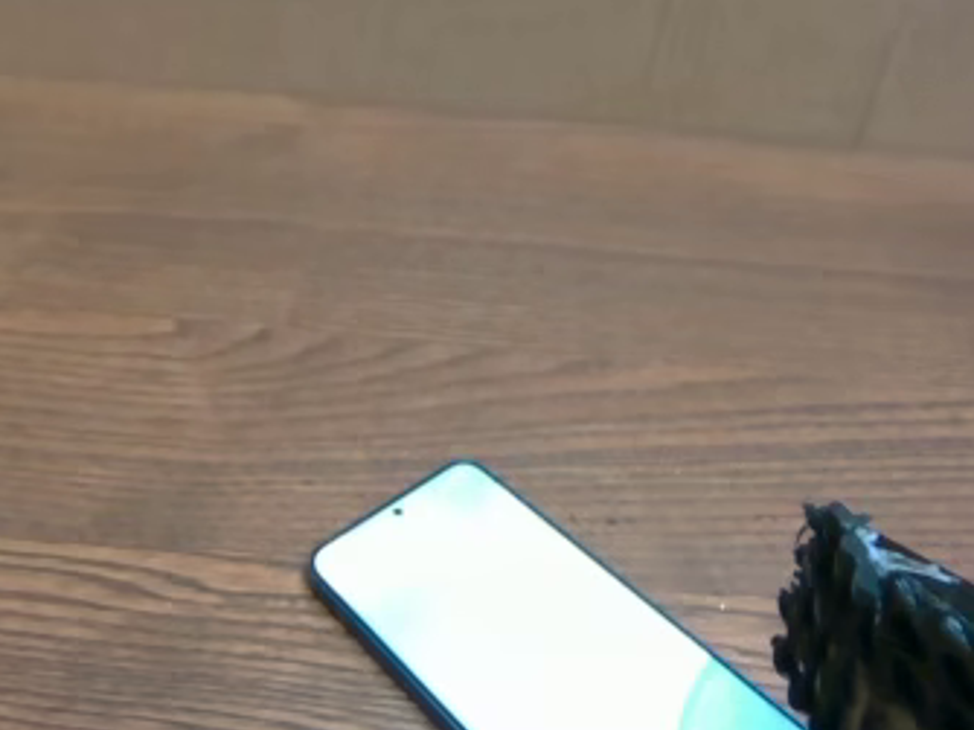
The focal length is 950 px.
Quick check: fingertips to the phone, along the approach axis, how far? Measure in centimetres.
The remaining forward travel before the fingers are even with the phone is 12.1cm.

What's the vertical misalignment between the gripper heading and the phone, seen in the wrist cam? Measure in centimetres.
In the wrist view, the vertical jog that puts the tool tip in line with the phone is 15.9cm down.

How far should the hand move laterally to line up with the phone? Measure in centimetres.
I need to move sideways to line up with the phone, and the move is 5.2cm to the right.

